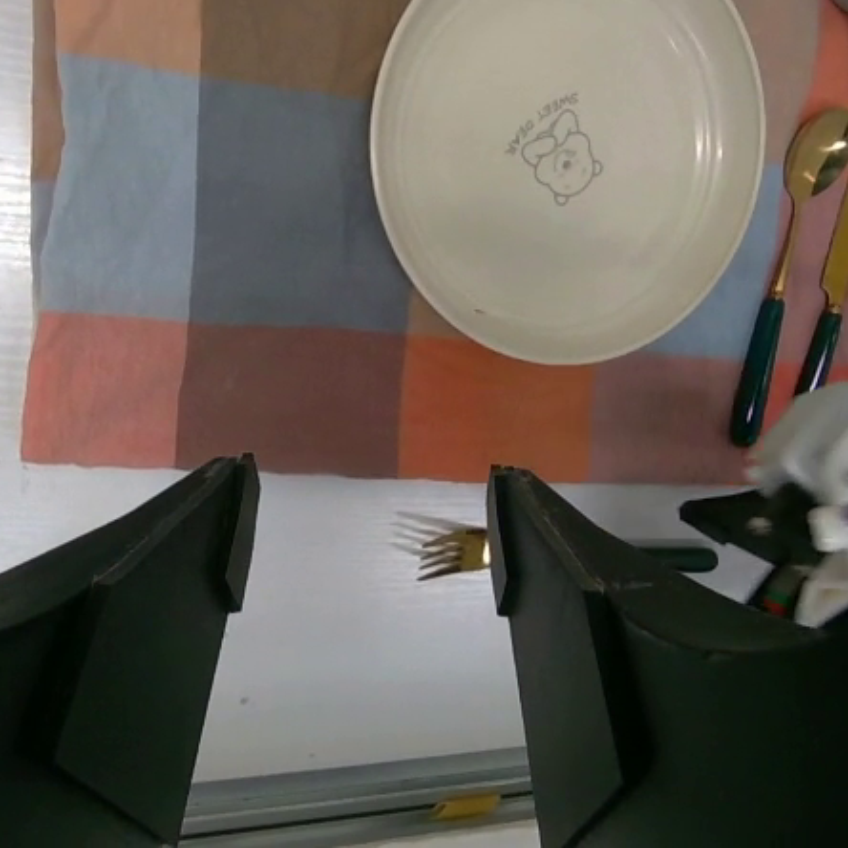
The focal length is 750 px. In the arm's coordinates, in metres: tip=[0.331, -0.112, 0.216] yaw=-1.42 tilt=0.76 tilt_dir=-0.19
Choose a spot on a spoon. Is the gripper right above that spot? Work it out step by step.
Spoon: at (824, 146)
Where the gripper would land: (253, 357)
Gap right in the image ≈ 0.296 m
Gap up in the image ≈ 0.103 m
Image right, in the arm's axes = (cos(yaw), sin(yaw)) = (cos(-1.42), sin(-1.42)) = (0.150, -0.989)
Image up, in the arm's axes = (-sin(yaw), cos(yaw)) = (0.989, 0.150)
Move = gap right × image right + gap up × image up = 0.296 × (0.150, -0.989) + 0.103 × (0.989, 0.150) = (0.146, -0.277) m
Goal = tip + move = (0.331, -0.112) + (0.146, -0.277) = (0.477, -0.389) m
Distance to move = √(0.146² + (-0.277)²) = 0.313 m
Lined up (within 0.02 m)? 0.313 ≥ 0.02, so no
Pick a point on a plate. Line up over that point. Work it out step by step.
Plate: at (570, 123)
Where the gripper would land: (253, 357)
Gap right in the image ≈ 0.151 m
Gap up in the image ≈ 0.108 m
Image right, in the arm's axes = (cos(yaw), sin(yaw)) = (cos(-1.42), sin(-1.42)) = (0.150, -0.989)
Image up, in the arm's axes = (-sin(yaw), cos(yaw)) = (0.989, 0.150)
Move = gap right × image right + gap up × image up = 0.151 × (0.150, -0.989) + 0.108 × (0.989, 0.150) = (0.129, -0.133) m
Goal = tip + move = (0.331, -0.112) + (0.129, -0.133) = (0.460, -0.245) m
Distance to move = √(0.129² + (-0.133)²) = 0.185 m
Already lined up (within 0.02 m)? 0.185 ≥ 0.02, so no
